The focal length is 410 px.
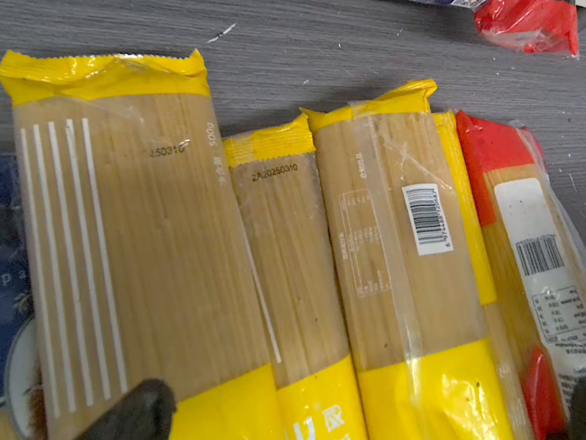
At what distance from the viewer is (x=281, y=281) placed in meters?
0.221

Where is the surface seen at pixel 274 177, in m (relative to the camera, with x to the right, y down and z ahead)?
(-0.008, -0.023, 0.233)

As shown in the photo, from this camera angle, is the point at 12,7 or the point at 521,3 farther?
the point at 12,7

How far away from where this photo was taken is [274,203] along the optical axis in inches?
9.07

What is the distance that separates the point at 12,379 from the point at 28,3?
0.602 ft

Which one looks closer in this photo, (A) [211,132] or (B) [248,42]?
(A) [211,132]

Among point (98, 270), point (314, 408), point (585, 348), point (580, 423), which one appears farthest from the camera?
point (585, 348)

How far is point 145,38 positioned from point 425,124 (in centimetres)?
17.8

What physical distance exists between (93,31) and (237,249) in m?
0.152

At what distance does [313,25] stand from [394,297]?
19.2 cm

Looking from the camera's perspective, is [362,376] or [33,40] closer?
[362,376]

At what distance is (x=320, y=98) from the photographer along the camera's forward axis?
28.3 centimetres

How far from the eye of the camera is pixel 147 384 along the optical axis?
0.105 m

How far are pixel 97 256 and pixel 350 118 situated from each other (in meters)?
0.143

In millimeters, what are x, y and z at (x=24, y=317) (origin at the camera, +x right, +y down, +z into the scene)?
(-105, 35, 195)

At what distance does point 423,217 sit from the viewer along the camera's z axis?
8.92 inches

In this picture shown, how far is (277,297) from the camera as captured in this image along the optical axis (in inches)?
8.66

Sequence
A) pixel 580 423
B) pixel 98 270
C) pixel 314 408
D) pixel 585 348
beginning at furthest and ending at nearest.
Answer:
pixel 585 348 > pixel 314 408 > pixel 98 270 > pixel 580 423

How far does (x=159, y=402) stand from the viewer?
0.105m

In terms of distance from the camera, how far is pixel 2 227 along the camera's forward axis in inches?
7.85

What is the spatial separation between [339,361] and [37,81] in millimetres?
186

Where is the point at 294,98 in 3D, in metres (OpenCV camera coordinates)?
(0.003, -0.078, 0.278)

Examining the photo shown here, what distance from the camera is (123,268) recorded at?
0.627 feet
